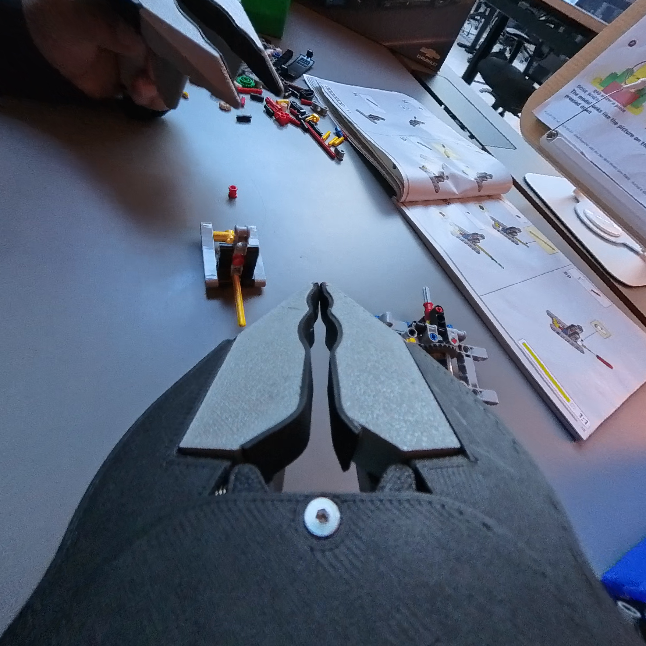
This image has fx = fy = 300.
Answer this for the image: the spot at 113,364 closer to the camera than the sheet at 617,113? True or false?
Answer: true
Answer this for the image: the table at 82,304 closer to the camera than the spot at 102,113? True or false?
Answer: true
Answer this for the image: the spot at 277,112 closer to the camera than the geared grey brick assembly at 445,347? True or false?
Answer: false
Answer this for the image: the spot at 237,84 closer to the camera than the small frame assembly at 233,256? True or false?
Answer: false
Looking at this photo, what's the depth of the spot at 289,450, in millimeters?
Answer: 73 mm
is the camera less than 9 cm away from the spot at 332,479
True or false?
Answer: false
